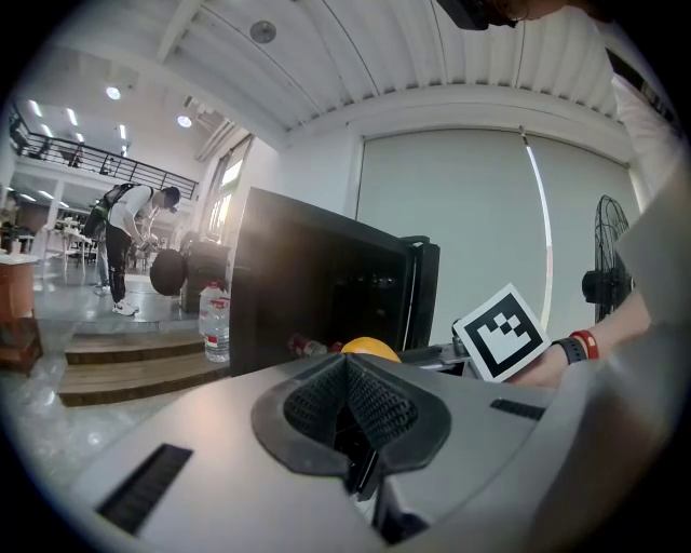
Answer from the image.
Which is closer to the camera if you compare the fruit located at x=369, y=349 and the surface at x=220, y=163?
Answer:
fruit located at x=369, y=349
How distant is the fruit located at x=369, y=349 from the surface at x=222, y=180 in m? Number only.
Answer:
6.44
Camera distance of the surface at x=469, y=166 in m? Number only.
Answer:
1.20
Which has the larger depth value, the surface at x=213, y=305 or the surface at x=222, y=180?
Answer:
surface at x=222, y=180
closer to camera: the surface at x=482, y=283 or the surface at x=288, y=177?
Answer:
surface at x=482, y=283
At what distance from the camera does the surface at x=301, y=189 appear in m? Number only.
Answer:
1.81
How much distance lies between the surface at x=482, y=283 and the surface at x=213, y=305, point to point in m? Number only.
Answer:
2.29
